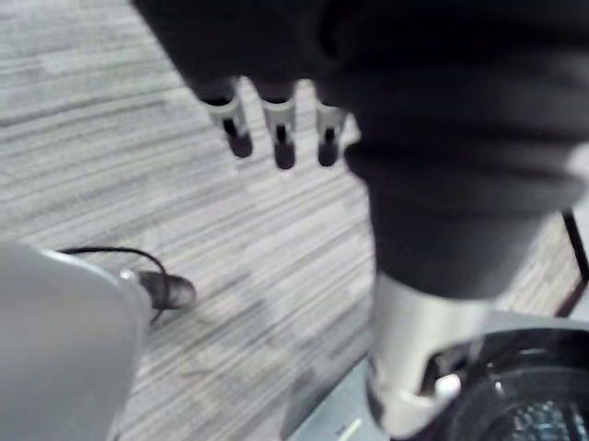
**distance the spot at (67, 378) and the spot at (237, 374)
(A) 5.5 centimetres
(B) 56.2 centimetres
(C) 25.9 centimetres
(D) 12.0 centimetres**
(B) 56.2 centimetres

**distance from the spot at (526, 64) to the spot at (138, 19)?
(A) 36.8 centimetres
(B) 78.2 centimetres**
(B) 78.2 centimetres

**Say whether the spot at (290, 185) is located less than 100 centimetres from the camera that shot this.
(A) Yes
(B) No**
(A) Yes

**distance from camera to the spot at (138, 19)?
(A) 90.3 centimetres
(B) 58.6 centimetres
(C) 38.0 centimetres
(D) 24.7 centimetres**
(B) 58.6 centimetres

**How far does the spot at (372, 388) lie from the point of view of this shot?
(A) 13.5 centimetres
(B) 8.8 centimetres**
(B) 8.8 centimetres

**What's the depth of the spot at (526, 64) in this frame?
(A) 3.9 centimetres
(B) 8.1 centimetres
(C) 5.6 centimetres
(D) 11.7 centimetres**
(A) 3.9 centimetres

